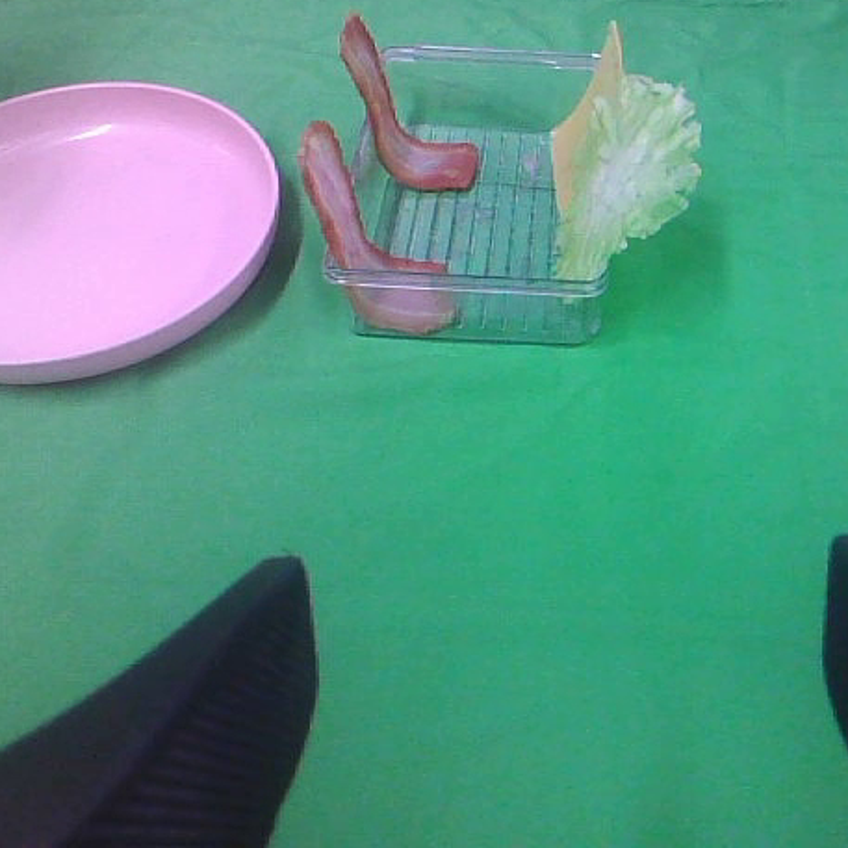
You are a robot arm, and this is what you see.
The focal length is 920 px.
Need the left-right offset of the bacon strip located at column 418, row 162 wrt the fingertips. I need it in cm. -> 6.9cm to the left
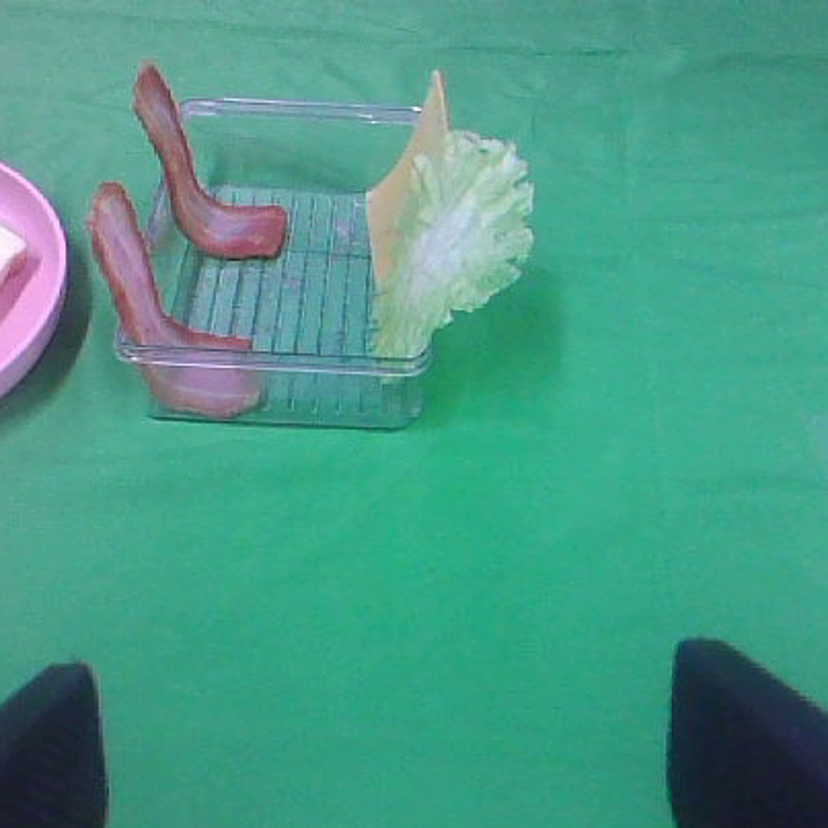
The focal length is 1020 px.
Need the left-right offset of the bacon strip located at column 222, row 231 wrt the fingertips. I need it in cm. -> 6.7cm to the left
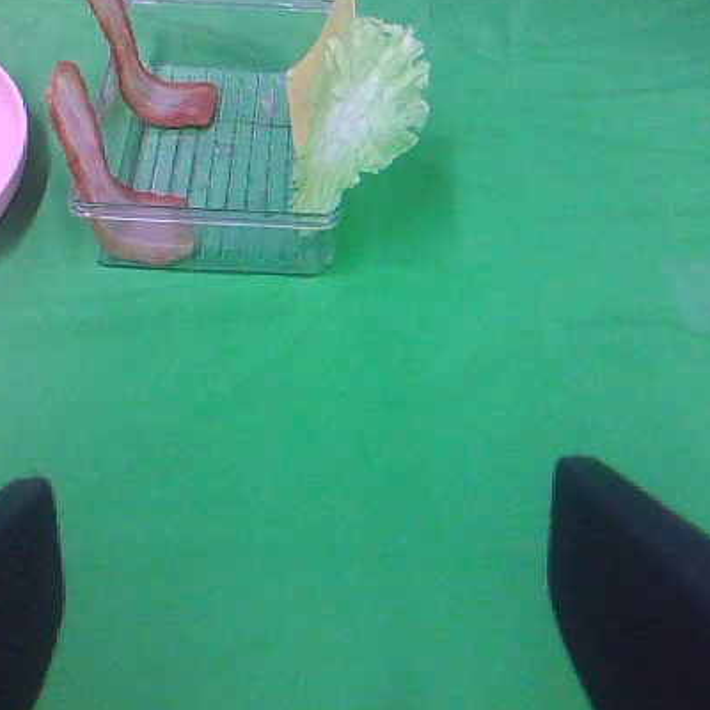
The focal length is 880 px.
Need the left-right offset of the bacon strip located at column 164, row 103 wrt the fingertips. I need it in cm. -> 6.7cm to the left
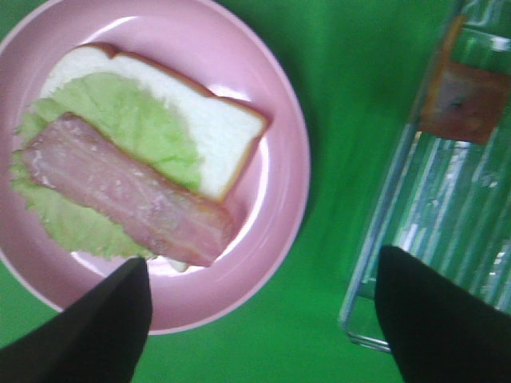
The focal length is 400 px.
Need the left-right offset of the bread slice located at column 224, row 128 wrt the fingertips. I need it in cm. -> 1.5cm to the left
